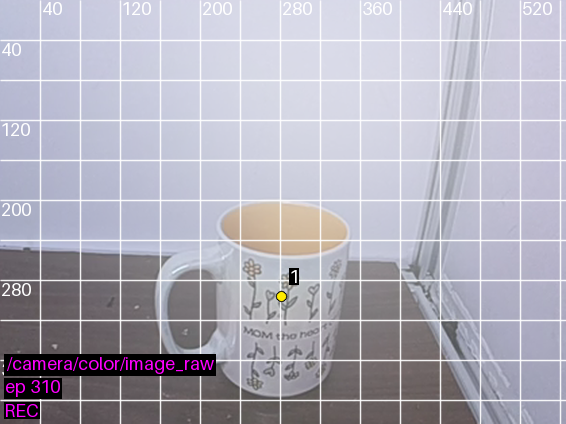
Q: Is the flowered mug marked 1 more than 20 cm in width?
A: No.
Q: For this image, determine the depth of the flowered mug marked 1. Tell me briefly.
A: Close to 26.9 cm.
